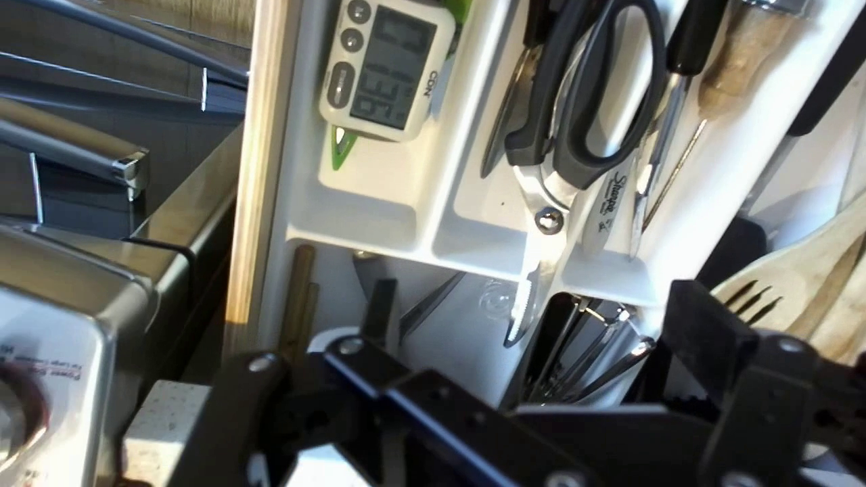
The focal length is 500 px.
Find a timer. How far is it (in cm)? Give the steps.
Location: (395, 32)
Edge pixels: (330, 53), (438, 77)
Span in pixels = √((438 − 330)² + (77 − 53)²) = 111 px
True span ≈ 6.2 cm
Distance = focal length × true span ÷ span in pixels = 500 × 6.2 ÷ 111 = 27.9 cm
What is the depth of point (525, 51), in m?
0.294
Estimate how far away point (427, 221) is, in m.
0.319
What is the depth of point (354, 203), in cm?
34.6
